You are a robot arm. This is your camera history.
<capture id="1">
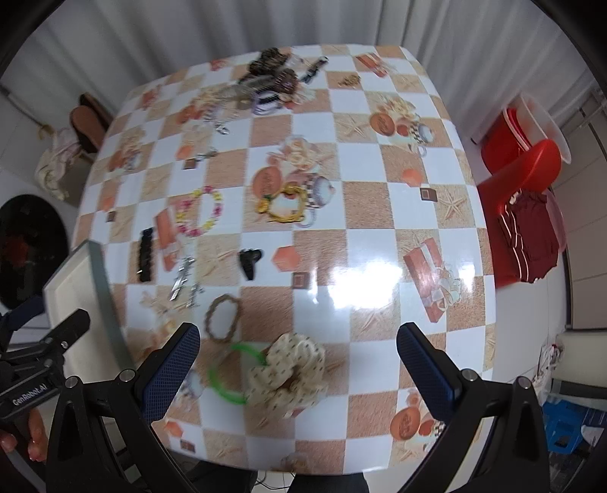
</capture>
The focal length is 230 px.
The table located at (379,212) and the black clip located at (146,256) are 12.8 inches apart.
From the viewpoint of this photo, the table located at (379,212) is 10.8 inches away.
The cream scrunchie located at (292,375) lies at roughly 9.1 inches from the camera.
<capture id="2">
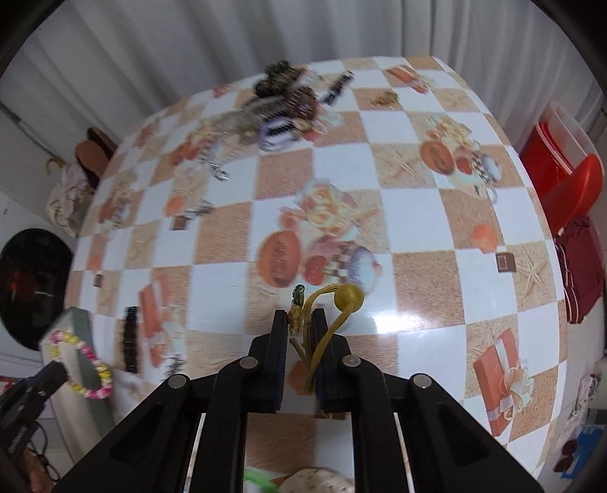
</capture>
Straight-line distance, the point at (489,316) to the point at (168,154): 18.1 inches.
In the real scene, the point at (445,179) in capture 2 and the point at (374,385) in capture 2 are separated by 8.8 inches, point to point.
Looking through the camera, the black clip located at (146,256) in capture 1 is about 11.3 inches away.
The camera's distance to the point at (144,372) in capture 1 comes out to 2.7 inches.
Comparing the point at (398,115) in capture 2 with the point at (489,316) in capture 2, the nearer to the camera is the point at (489,316) in capture 2.
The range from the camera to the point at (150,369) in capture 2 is 7.7 inches.
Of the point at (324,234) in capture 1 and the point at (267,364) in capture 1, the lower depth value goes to the point at (267,364) in capture 1.
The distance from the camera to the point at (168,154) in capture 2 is 12.0 inches.
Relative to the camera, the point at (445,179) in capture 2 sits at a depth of 7.7 inches.
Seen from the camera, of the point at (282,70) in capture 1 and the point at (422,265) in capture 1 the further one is the point at (282,70) in capture 1.
